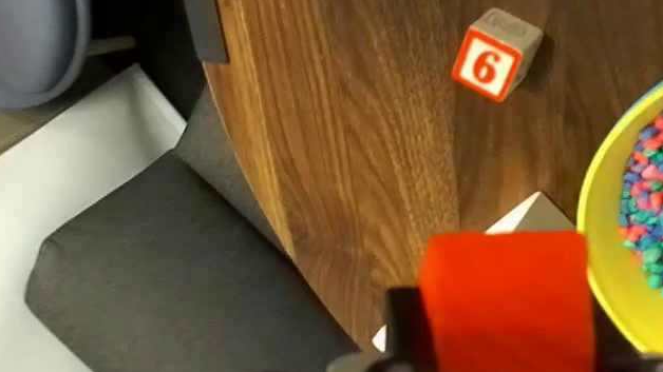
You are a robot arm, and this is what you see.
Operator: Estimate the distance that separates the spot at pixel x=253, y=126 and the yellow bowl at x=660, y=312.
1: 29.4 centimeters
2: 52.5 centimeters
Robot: 1
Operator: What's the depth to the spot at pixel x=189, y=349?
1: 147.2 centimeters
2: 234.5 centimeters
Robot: 1
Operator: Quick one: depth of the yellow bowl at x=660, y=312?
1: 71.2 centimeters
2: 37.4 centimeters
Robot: 2
